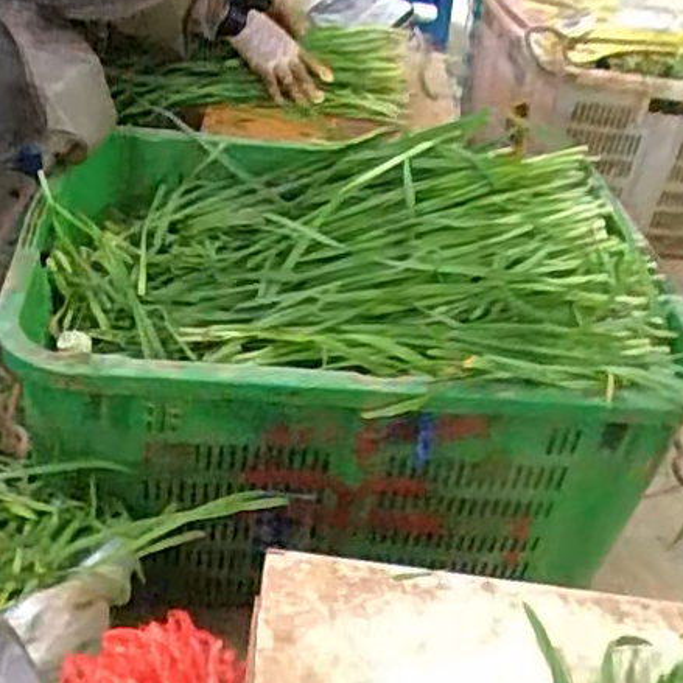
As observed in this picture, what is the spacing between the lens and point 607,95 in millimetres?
1569

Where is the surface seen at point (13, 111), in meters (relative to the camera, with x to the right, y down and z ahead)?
(-0.357, -0.250, 0.984)

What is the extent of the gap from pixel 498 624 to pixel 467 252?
1.377 ft

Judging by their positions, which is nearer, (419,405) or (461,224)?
(419,405)

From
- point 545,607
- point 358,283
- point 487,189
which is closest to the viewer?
point 545,607

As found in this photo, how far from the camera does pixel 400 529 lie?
95.4 cm

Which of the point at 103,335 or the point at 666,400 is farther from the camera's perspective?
the point at 103,335

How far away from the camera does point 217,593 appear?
3.344ft

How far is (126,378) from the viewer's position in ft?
2.562

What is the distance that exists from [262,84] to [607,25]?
2.374 feet

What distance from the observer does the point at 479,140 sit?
3.635 feet

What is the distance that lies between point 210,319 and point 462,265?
0.261 meters

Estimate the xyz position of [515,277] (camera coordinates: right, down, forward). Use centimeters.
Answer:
(17.5, -6.5, 95.1)

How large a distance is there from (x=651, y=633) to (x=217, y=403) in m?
0.376

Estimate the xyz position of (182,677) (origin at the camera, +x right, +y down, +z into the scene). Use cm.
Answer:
(-11.2, 23.5, 66.3)

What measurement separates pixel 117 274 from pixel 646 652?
2.151 feet

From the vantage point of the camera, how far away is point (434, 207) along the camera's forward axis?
1.037 m

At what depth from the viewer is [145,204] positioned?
1.169 meters

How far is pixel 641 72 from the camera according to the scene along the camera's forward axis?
156.1 cm

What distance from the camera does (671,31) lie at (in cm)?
172.1

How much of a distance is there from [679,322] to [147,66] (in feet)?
2.535

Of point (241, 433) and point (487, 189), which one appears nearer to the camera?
point (241, 433)

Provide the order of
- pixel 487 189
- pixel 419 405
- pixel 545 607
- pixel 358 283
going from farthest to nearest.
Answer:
1. pixel 487 189
2. pixel 358 283
3. pixel 419 405
4. pixel 545 607
